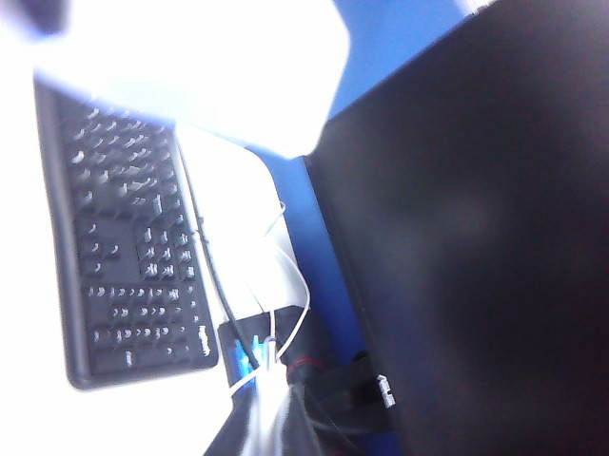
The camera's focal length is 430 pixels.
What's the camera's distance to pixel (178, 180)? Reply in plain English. Looking through the camera, pixel (178, 180) is about 532 millimeters away.
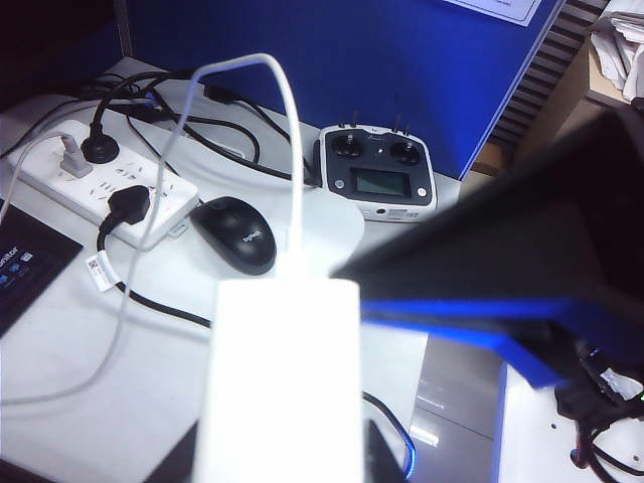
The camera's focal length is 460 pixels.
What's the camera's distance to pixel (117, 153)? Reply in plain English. Looking through the camera, pixel (117, 153) is about 510 millimeters away.
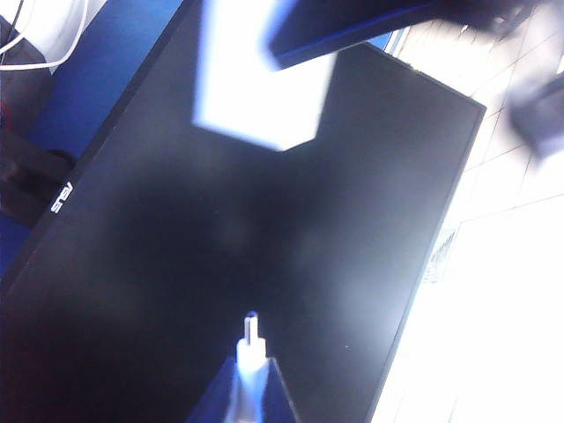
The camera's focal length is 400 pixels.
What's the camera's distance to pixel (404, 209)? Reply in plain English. Looking through the camera, pixel (404, 209) is about 416 millimeters away.
